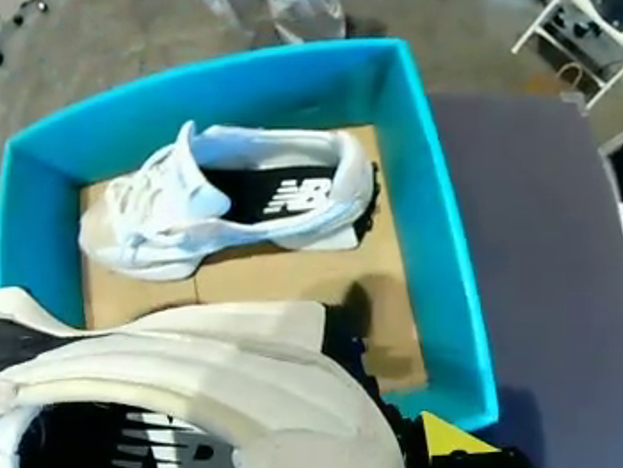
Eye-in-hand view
The distance between the lens and the box at (367, 321) is 13.9 inches.
In the comparison between the point at (447, 234) and the point at (353, 68), the closer to the camera is the point at (447, 234).
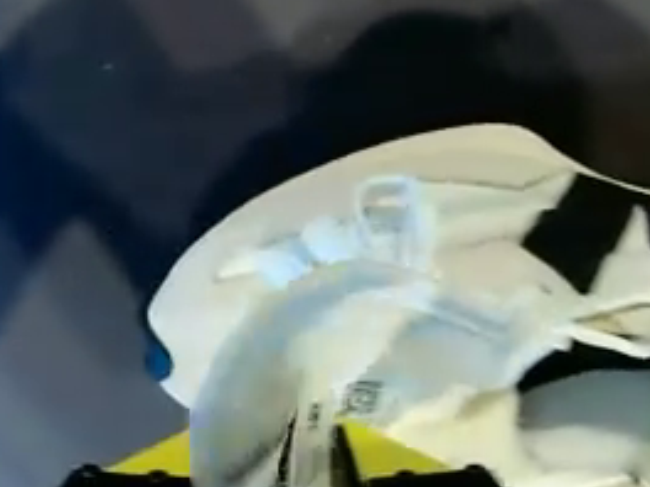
The distance between the lens and the point at (104, 439) is 8.9 inches.
